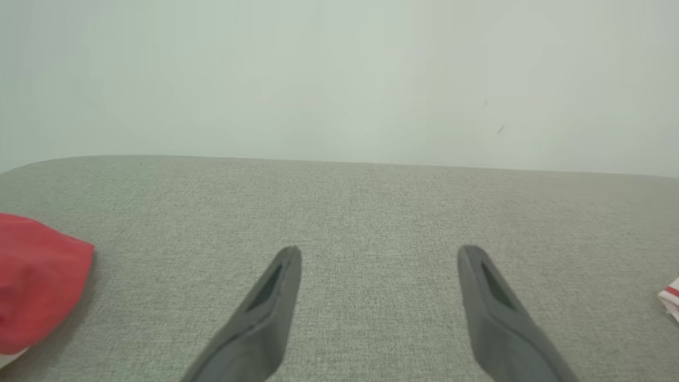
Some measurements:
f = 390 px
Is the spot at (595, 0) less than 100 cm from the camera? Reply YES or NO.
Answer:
YES
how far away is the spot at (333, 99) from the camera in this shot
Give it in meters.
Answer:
0.576
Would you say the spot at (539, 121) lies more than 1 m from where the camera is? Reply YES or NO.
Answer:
NO
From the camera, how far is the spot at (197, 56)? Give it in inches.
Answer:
21.8
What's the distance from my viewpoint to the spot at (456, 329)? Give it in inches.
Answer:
8.0
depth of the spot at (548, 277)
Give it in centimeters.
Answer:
24.3
